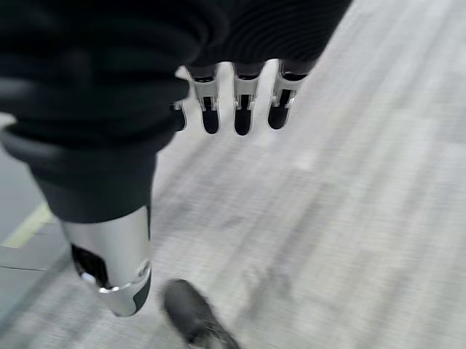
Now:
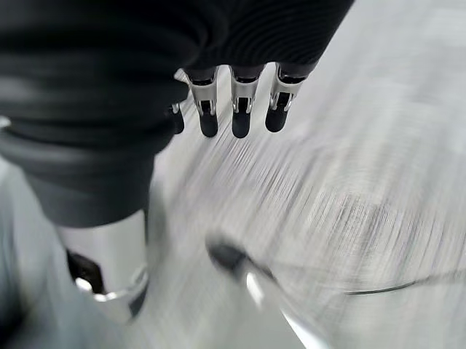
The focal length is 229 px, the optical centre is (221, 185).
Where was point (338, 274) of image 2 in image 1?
out of view
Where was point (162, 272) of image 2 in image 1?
hidden
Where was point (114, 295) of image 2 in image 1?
on the gripper
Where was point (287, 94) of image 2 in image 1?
on the gripper
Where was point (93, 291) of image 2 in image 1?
on the gripper
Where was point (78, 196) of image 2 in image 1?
on the gripper
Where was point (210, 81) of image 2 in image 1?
on the gripper
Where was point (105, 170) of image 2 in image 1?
on the gripper
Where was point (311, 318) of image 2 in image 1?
out of view
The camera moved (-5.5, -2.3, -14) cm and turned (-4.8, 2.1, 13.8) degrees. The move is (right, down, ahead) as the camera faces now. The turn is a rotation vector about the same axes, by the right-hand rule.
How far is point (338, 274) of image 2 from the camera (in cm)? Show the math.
In image 1: out of view, so can't triangulate
Estimated depth: about 50.0 cm
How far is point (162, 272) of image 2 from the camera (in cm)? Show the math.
In image 1: hidden, so can't triangulate
Estimated depth: about 56.7 cm
